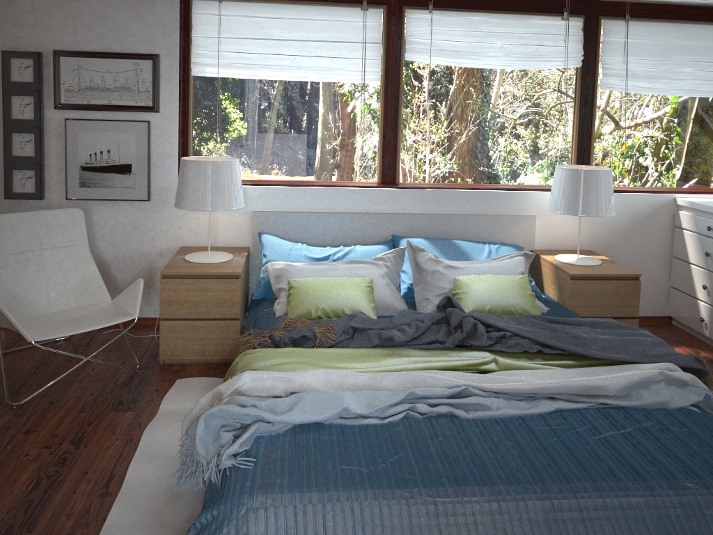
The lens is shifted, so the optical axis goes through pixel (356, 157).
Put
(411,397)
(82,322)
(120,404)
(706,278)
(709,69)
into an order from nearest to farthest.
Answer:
(411,397), (120,404), (82,322), (706,278), (709,69)

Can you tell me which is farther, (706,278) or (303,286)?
(706,278)

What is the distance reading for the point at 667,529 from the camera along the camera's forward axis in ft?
5.71

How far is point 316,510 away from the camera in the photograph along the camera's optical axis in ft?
5.59

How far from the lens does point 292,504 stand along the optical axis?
1.71 m

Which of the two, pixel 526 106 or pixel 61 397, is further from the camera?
pixel 526 106

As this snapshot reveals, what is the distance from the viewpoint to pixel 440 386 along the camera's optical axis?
2.31 meters

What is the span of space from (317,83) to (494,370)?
7.17 feet

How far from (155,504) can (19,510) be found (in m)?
0.47

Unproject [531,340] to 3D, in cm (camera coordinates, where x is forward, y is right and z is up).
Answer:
(267, 77, -80)

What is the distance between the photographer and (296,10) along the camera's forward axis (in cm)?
394

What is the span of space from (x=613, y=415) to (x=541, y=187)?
210 centimetres

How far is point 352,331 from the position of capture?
2.76m

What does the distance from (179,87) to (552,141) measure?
252cm

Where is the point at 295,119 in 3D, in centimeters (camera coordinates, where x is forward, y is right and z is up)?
(402, -40, 25)

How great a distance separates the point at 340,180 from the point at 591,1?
2105mm

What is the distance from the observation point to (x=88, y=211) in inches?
149

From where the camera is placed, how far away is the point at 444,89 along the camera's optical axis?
162 inches

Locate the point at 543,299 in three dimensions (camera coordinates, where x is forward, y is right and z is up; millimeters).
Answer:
(3691, 1136, -862)

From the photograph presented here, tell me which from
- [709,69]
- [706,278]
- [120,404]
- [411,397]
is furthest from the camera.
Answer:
[709,69]

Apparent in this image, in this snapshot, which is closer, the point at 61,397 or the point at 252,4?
the point at 61,397

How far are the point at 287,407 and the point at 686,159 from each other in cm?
351

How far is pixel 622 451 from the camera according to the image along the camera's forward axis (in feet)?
6.66
